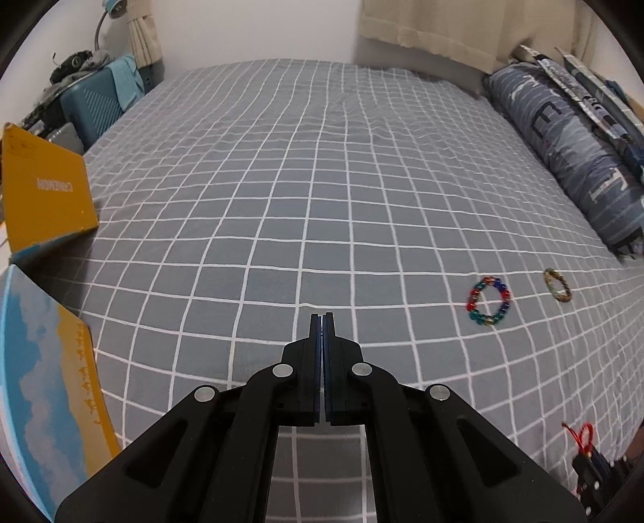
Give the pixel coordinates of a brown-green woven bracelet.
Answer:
(557, 285)

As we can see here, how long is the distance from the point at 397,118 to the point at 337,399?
25.39 inches

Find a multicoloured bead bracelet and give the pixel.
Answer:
(488, 301)

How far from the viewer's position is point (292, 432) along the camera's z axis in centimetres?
14.8

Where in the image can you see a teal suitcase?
(94, 105)

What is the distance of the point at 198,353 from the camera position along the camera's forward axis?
6.92 inches

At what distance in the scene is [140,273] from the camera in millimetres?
216

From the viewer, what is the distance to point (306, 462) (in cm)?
13.5

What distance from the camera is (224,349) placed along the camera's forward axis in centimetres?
18.0

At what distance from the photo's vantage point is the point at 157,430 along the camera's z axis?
0.05 metres

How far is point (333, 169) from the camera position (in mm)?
352

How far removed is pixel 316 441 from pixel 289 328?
0.09 metres

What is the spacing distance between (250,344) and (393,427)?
15.4 cm

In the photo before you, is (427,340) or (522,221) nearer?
(427,340)

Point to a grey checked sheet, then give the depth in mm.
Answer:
[314,193], 310 mm

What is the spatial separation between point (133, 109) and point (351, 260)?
911mm

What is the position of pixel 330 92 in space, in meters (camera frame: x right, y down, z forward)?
(0.029, -0.500, 0.596)

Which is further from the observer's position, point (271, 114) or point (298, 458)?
point (271, 114)

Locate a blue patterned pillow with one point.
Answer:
(575,161)

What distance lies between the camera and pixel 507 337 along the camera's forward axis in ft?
0.63

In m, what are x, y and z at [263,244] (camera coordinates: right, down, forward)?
(-0.058, -0.020, 0.250)

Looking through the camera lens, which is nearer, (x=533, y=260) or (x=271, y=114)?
(x=533, y=260)
